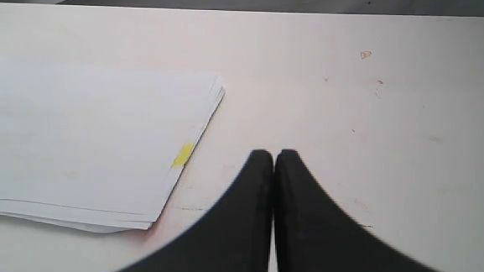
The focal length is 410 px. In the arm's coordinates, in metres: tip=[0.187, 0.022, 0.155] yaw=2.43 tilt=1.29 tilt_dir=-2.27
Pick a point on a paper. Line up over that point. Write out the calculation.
Paper: at (93, 137)
Going straight down, the gripper lands: below the picture
Offset right in the picture ≈ -0.175 m
Offset up in the picture ≈ 0.223 m
Picture right, in the arm's axes = (cos(yaw), sin(yaw)) = (cos(2.43), sin(2.43)) = (-0.757, 0.653)
Picture up, in the arm's axes = (-sin(yaw), cos(yaw)) = (-0.653, -0.757)
Move = offset right · picture right + offset up · picture up = -0.175 · (-0.757, 0.653) + 0.223 · (-0.653, -0.757) = (-0.013, -0.283) m
Target = tip + move = (0.187, 0.022) + (-0.013, -0.283) = (0.174, -0.261) m
Distance to move = √((-0.013)² + (-0.283)²) = 0.283 m
Already lined up (within 0.02 m)? 0.283 ≥ 0.02, so no
